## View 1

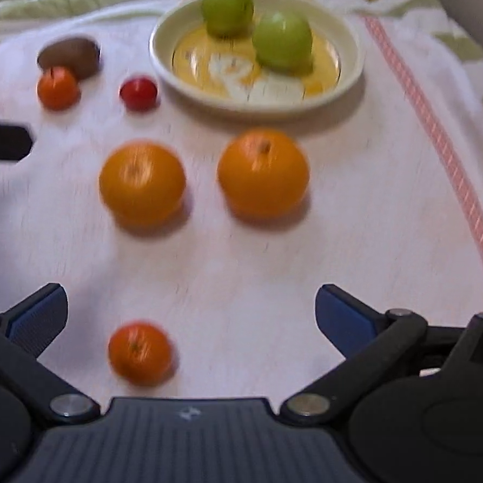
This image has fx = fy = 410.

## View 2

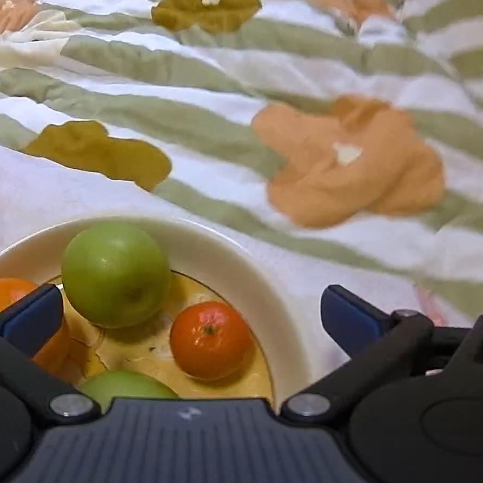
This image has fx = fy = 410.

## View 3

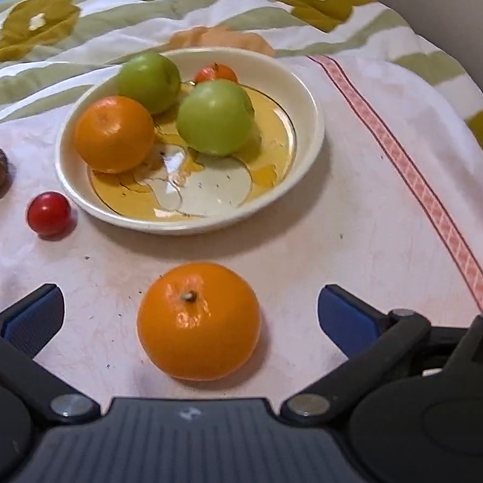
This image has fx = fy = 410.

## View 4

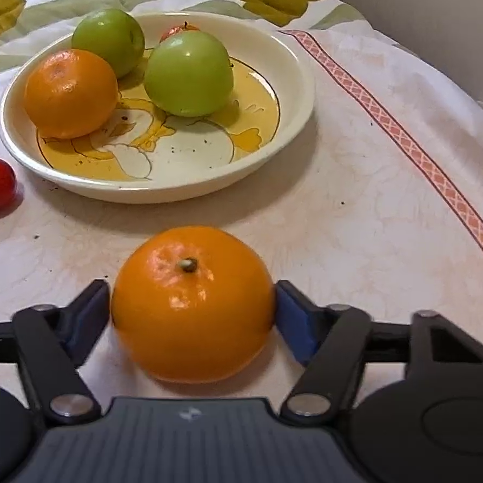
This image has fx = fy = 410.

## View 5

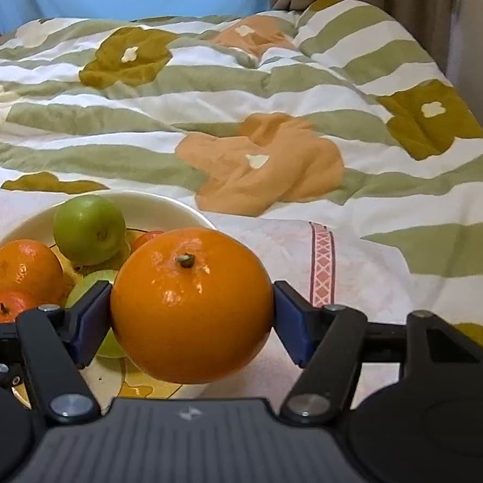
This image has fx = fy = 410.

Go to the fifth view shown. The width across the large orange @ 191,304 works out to 51 mm.
